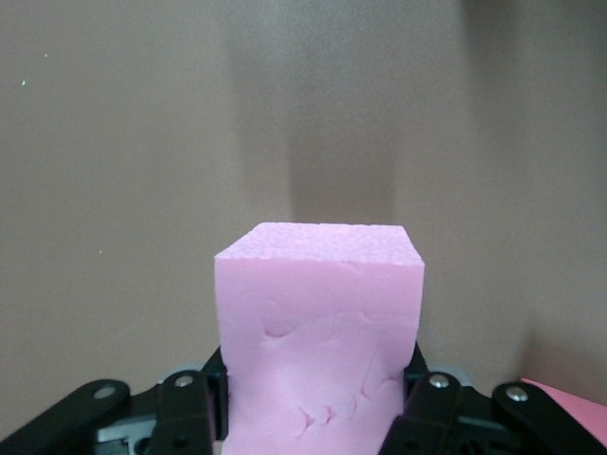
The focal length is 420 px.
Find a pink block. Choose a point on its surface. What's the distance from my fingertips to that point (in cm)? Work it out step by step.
Where the fingertips would meet: pixel (322, 358), depth ≈ 16.4 cm
Pink block: pixel (319, 301), depth ≈ 11.9 cm
Forward = object depth - fingertip depth = 11.9 - 16.4 = -4.5 cm
Right of the fingertips ≈ 0.2 cm
Down from the fingertips ≈ -3.4 cm
Straight-line distance = √(forward² + right² + down²) = √((-4.5)² + 0.2² + (-3.4)²) = 5.6 cm
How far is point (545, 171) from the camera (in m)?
0.24
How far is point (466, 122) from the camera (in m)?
0.24
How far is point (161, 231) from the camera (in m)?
0.26
